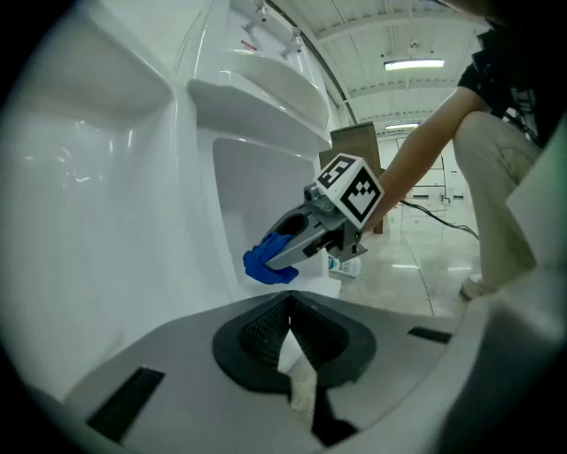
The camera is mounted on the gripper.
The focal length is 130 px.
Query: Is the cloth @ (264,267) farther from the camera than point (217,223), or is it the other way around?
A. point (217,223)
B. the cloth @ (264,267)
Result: B
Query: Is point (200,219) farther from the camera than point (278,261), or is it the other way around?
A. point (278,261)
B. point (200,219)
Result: A
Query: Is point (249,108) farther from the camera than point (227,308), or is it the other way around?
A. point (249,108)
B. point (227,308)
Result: A
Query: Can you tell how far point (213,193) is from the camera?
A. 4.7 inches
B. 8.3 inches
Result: A
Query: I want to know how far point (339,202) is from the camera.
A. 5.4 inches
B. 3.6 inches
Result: A
